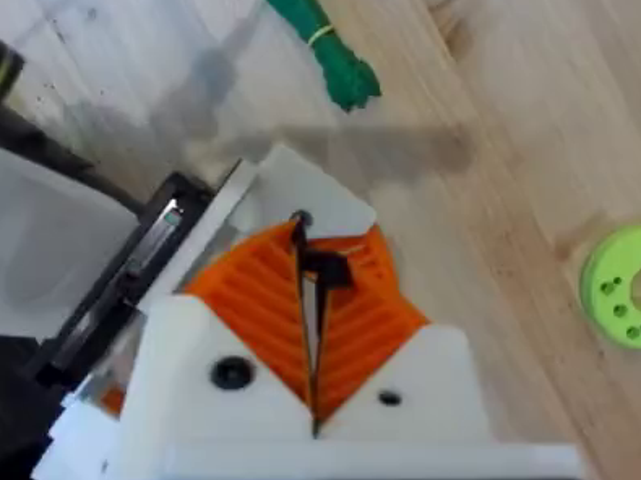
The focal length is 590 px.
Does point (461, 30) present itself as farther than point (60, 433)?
Yes

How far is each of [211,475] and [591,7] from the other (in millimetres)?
415

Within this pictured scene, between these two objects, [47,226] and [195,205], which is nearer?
[47,226]

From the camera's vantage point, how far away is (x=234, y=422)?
12.5 centimetres

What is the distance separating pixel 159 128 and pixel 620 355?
373mm

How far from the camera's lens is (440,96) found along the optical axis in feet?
1.350

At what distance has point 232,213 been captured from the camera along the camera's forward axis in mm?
234

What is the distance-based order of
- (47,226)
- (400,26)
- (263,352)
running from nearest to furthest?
(263,352) → (47,226) → (400,26)

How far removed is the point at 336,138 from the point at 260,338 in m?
0.277

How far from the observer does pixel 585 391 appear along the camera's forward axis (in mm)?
451

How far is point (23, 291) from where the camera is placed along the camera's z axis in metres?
0.199

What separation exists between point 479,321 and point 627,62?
0.683 ft

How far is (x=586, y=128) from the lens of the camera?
0.419m

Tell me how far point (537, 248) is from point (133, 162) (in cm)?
29.4

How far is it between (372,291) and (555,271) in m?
0.307

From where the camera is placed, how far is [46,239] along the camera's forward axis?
19.5 centimetres

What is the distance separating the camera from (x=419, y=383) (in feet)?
0.453

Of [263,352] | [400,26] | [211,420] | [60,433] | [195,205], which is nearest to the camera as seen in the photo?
[211,420]

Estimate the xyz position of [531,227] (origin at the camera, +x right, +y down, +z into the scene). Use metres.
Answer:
(0.150, -0.009, 0.429)

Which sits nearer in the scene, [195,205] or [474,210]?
[195,205]

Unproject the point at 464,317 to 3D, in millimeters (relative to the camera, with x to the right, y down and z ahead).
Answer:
(105, 56, 438)

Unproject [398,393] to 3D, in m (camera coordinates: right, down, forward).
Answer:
(0.017, 0.035, 0.136)

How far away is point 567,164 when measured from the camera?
0.423 m
